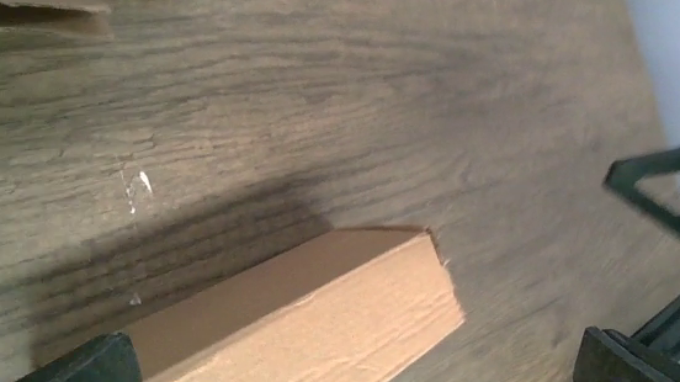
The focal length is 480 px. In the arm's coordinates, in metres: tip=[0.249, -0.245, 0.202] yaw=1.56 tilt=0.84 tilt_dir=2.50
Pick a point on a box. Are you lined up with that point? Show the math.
Box: at (260, 359)
Where the gripper would land if lowered straight down: (178, 321)
Error right in the picture ≈ 0.020 m
Error up in the picture ≈ -0.013 m
Picture right, in the arm's axes = (cos(yaw), sin(yaw)) = (cos(1.56), sin(1.56)) = (0.011, 1.000)
Picture up, in the arm's axes = (-sin(yaw), cos(yaw)) = (-1.000, 0.011)
Move = error right × picture right + error up × picture up = 0.020 × (0.011, 1.000) + (-0.013) × (-1.000, 0.011) = (0.013, 0.020) m
Target = tip + move = (0.249, -0.245) + (0.013, 0.020) = (0.262, -0.225) m
Distance to move = √(0.013² + 0.020²) = 0.024 m
Lined up (within 0.02 m)? 0.024 ≥ 0.02, so no
